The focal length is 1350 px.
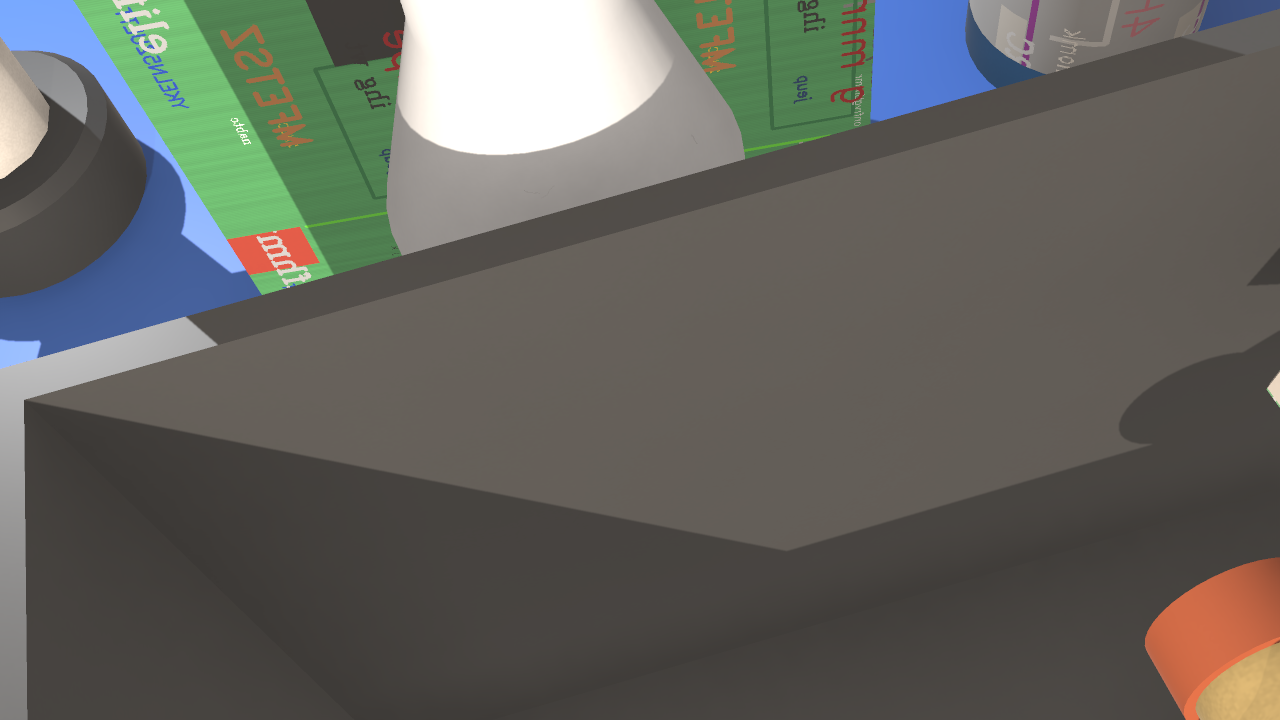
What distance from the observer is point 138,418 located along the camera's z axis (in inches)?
7.15

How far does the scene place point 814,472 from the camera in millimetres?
249

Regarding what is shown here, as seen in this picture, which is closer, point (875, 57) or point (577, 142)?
point (577, 142)

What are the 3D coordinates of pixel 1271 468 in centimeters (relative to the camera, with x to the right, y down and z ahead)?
(14.5, 2.5, 30.9)

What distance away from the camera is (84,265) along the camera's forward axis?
39.8 cm

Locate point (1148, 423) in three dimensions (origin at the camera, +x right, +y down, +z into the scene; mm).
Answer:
(102, 13, 269)

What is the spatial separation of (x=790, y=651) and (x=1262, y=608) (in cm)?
12.6

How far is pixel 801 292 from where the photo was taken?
0.648 feet

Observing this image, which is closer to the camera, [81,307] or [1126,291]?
[1126,291]

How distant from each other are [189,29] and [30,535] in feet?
0.45

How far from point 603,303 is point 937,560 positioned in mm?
146

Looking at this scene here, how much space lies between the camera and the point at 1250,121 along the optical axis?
7.50 inches

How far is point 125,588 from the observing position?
0.615ft

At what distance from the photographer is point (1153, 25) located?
0.36m

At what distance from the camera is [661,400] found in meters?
0.21

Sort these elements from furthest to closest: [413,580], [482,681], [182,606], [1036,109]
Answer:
[482,681] → [413,580] → [182,606] → [1036,109]

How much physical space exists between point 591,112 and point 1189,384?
13.9 cm

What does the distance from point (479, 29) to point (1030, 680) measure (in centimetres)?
20.6

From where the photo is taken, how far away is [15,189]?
0.38 meters

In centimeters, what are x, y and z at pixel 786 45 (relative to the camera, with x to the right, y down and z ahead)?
(3.2, -6.8, 29.1)

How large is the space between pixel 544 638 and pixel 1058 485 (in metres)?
0.11

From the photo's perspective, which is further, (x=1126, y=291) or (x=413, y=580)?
(x=413, y=580)

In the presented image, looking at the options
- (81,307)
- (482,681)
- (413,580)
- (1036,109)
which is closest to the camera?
(1036,109)
